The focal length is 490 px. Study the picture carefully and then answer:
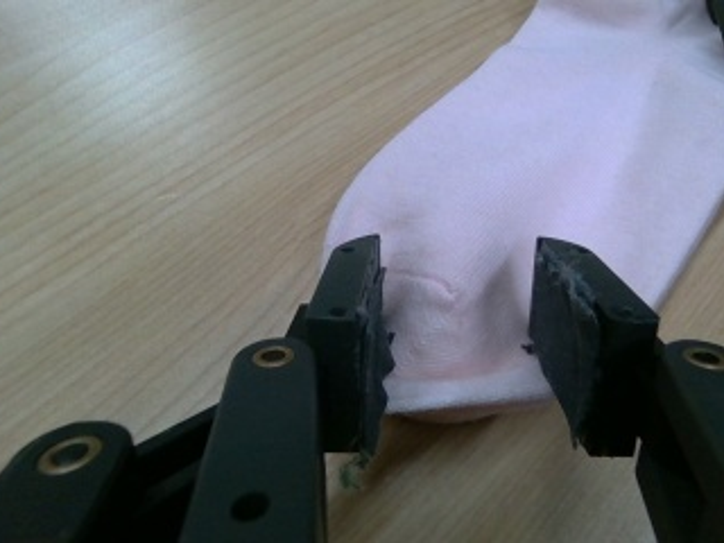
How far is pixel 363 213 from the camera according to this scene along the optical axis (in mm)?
107

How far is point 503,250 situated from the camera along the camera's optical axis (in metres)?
0.10

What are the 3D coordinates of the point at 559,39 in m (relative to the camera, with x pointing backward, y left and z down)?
(-0.150, -0.063, -0.074)

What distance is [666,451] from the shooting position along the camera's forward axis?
0.06m

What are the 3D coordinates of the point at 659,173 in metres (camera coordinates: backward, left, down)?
(-0.116, -0.075, -0.025)

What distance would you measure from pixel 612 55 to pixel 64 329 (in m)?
0.17

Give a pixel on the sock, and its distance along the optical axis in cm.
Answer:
[596, 145], 12.2 cm

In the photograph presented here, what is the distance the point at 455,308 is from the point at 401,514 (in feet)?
0.13

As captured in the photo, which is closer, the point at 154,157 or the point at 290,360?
the point at 290,360

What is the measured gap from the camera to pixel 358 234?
0.346ft

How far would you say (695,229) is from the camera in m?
0.11

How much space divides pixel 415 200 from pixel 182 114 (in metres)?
0.08

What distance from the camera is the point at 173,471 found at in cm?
6.8

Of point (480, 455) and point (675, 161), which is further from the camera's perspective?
point (675, 161)

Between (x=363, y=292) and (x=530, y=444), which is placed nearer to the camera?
(x=363, y=292)

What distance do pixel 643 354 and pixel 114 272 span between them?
0.11 m

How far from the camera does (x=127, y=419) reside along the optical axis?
0.10 metres

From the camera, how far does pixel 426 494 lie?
95mm
